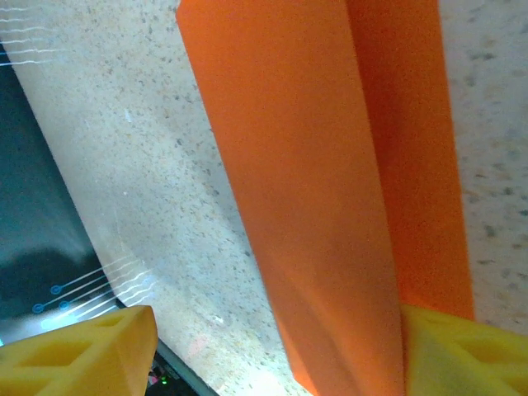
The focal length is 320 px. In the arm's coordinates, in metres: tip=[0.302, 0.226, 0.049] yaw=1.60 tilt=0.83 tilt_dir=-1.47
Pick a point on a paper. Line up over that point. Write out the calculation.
Paper: pixel (313, 207)
Where the gripper would land: (343, 266)
Error right in the image ~ -0.014 m
Error up in the image ~ 0.017 m
Image right, in the arm's axes = (cos(yaw), sin(yaw)) = (cos(1.60), sin(1.60)) = (-0.029, 1.000)
Image up, in the arm's axes = (-sin(yaw), cos(yaw)) = (-1.000, -0.029)
Move = error right * image right + error up * image up = -0.014 * (-0.029, 1.000) + 0.017 * (-1.000, -0.029) = (-0.017, -0.014) m
Target = tip + move = (0.302, 0.226) + (-0.017, -0.014) = (0.285, 0.212) m
Length of the move = sqrt((-0.017)**2 + (-0.014)**2) = 0.022 m
Lined up already (within 0.02 m)? 0.022 >= 0.02, so no
